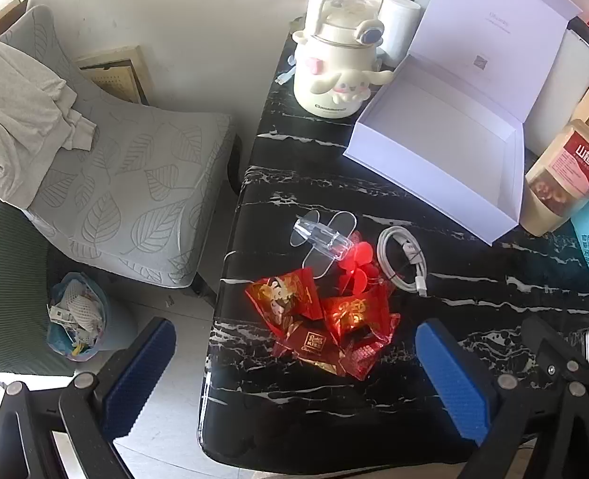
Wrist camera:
Seen from the camera, the spot at pixel (121,24) lies at a depth of 0.538 m.
Comparing how far the spot at pixel (212,125) and the spot at pixel (192,394) are from the camera, the farther is the spot at pixel (192,394).
The camera sees the spot at pixel (393,417) at a depth of 0.224 m.
The 3D distance between the spot at pixel (192,394) and the spot at pixel (153,375) comes to 0.948 m.
From the lens, the spot at pixel (153,375) is about 0.086 m away.
